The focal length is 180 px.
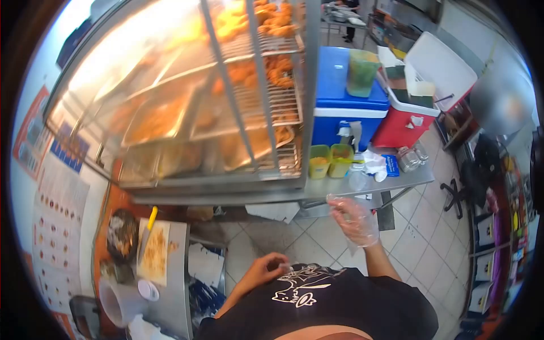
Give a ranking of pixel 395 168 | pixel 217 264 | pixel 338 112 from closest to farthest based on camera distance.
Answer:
1. pixel 338 112
2. pixel 395 168
3. pixel 217 264

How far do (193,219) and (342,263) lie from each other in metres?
1.329

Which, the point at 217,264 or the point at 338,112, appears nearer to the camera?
the point at 338,112

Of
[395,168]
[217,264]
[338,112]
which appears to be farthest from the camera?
[217,264]

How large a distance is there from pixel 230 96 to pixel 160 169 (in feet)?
1.559

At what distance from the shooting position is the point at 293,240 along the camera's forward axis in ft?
4.630

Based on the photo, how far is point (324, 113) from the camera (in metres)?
0.531

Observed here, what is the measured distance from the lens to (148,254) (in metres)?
0.660

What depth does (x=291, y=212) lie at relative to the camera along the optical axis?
4.494ft

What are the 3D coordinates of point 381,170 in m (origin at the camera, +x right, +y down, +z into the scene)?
(0.501, -0.003, 0.743)

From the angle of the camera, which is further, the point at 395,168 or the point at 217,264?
the point at 217,264

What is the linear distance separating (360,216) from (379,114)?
0.399 metres

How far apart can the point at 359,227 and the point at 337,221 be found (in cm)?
5.6

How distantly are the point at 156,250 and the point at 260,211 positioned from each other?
2.810 ft

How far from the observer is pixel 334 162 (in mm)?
699

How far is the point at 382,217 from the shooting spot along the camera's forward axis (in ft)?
4.508

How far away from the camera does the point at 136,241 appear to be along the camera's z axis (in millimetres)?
680

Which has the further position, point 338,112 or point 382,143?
point 382,143

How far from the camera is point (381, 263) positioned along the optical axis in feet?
1.078

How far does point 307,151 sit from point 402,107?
18.02 inches

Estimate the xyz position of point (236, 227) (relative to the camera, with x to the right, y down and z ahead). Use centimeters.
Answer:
(-38.2, 52.3, 150.5)

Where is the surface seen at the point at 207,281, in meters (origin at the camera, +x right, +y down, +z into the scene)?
(-0.571, 0.895, 1.121)

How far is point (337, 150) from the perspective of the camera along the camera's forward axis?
0.734 m
